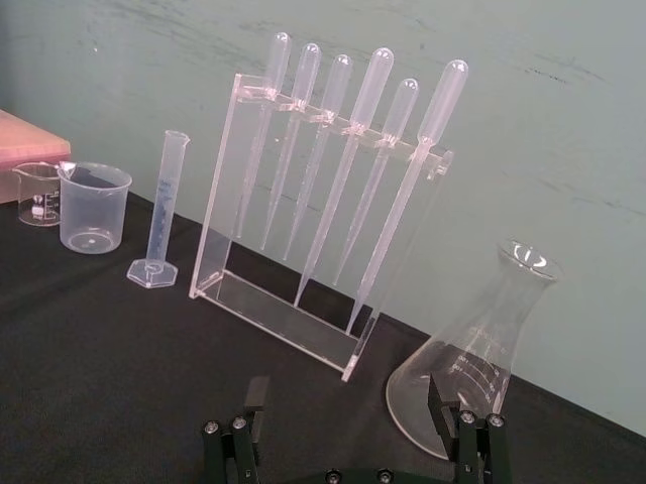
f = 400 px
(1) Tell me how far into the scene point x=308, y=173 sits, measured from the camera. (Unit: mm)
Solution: 298
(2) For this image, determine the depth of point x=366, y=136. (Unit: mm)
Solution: 274
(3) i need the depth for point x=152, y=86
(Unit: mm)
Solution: 726
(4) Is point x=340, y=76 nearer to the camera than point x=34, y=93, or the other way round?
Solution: point x=340, y=76
